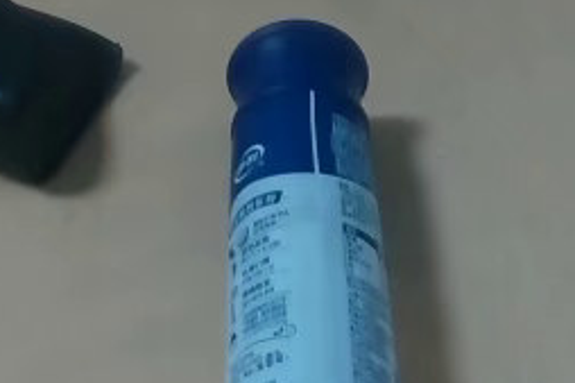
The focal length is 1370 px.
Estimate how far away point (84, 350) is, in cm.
46.5
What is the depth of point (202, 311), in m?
0.47
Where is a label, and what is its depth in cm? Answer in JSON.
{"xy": [313, 352], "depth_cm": 37.8}
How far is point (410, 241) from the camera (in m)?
0.49
